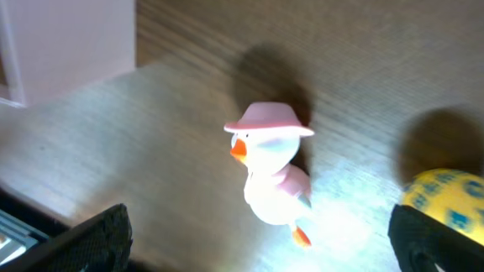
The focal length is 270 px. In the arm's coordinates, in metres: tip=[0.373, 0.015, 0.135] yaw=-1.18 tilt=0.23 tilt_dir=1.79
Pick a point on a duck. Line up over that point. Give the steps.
Duck: at (268, 132)
Going straight down, the gripper lands at: (301, 97)
Error right in the image ≈ -0.018 m
Error up in the image ≈ -0.011 m
Image right, in the arm's axes = (cos(yaw), sin(yaw)) = (cos(-1.18), sin(-1.18)) = (0.381, -0.925)
Image up, in the arm's axes = (-sin(yaw), cos(yaw)) = (0.925, 0.381)
Move = error right × image right + error up × image up = -0.018 × (0.381, -0.925) + (-0.011) × (0.925, 0.381) = (-0.017, 0.012) m
Target = tip + move = (0.373, 0.015) + (-0.017, 0.012) = (0.356, 0.027) m
Distance to move = √((-0.017)² + 0.012²) = 0.021 m
Lined up before moving (within 0.02 m)? 0.021 ≥ 0.02, so no
